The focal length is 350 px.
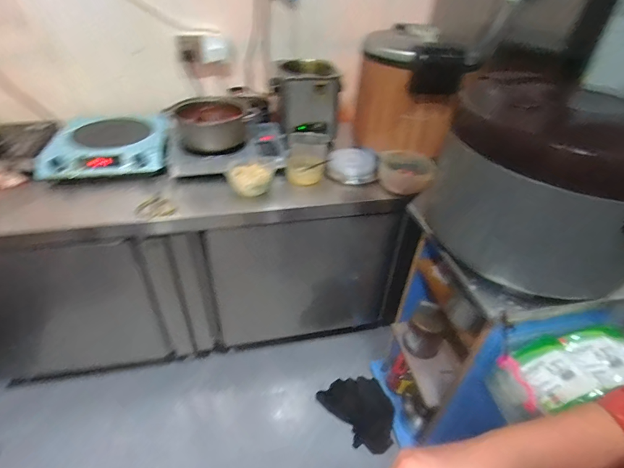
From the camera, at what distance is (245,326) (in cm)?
142.6

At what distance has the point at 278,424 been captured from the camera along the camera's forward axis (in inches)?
54.06

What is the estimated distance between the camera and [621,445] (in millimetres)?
298

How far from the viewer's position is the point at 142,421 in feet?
4.412

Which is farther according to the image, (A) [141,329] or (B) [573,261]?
(A) [141,329]

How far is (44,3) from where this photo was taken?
1.187 metres

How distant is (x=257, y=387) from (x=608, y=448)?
1304 millimetres

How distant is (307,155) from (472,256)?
615mm

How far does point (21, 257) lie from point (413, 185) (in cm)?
135.8

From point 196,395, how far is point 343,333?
646mm

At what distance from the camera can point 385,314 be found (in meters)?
1.509

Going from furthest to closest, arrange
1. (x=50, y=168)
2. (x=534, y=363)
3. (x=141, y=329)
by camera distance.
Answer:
(x=141, y=329)
(x=50, y=168)
(x=534, y=363)

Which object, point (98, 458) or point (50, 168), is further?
point (98, 458)

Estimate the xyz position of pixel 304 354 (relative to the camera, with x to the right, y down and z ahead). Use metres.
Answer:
(-0.033, 0.511, 1.502)

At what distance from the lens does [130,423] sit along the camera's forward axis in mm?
1339

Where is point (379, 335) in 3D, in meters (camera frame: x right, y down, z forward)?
(0.292, 0.443, 1.548)

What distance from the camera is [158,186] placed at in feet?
3.938

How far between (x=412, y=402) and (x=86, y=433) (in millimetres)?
1205

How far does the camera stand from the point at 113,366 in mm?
1461

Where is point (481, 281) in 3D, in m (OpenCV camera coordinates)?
(0.358, 0.100, 0.750)

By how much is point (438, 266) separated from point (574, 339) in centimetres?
35.8

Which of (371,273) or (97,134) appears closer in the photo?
(97,134)

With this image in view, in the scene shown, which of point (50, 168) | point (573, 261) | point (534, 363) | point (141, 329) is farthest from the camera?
point (141, 329)
